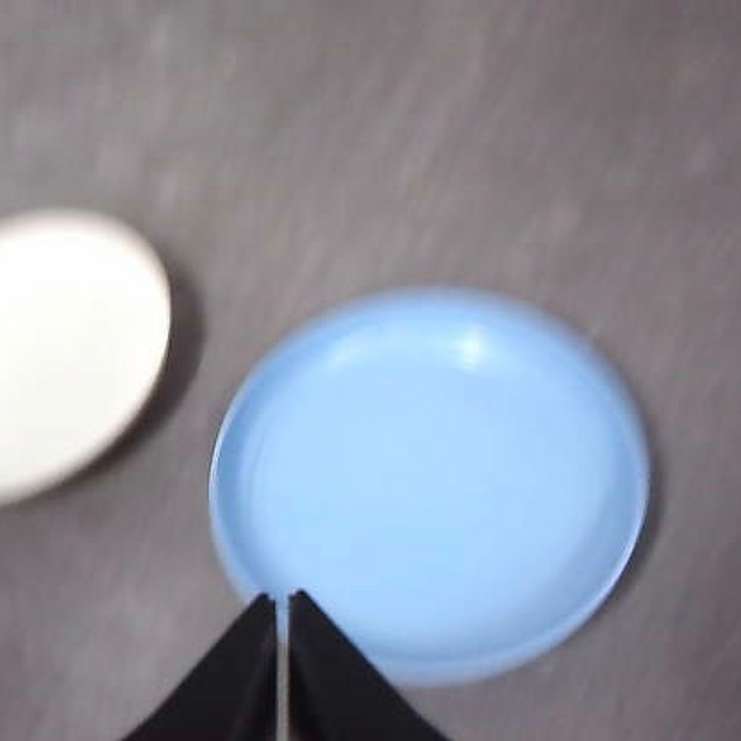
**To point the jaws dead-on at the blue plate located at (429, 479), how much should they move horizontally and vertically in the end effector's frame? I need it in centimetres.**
right: 7.4 and down: 9.5

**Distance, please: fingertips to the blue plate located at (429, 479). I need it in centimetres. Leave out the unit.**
28.0

